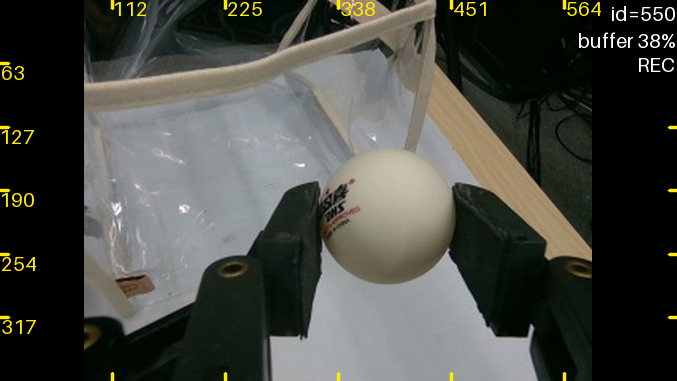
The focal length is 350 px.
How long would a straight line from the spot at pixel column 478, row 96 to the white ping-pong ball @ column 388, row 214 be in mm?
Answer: 1591
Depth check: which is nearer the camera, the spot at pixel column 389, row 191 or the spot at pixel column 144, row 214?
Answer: spot at pixel column 389, row 191
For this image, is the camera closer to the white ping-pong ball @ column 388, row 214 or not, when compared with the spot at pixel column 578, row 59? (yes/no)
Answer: yes
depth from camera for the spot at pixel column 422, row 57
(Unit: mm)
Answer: 226
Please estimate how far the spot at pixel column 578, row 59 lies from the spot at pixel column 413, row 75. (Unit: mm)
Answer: 1784
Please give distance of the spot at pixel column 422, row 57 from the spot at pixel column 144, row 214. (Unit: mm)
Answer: 276
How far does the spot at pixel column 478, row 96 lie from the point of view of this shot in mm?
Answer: 1487
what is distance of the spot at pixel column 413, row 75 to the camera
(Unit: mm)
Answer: 245
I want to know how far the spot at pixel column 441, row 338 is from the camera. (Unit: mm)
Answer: 295
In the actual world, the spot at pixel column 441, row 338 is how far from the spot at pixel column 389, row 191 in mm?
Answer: 261
